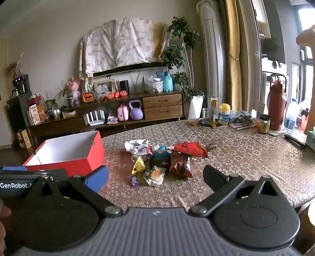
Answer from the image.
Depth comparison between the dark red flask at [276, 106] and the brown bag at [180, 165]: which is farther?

the dark red flask

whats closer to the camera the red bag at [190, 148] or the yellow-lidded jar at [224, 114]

the red bag

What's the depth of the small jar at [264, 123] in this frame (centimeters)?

approx. 58.5 centimeters

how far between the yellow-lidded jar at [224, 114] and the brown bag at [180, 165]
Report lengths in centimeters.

approx. 46.2 centimeters

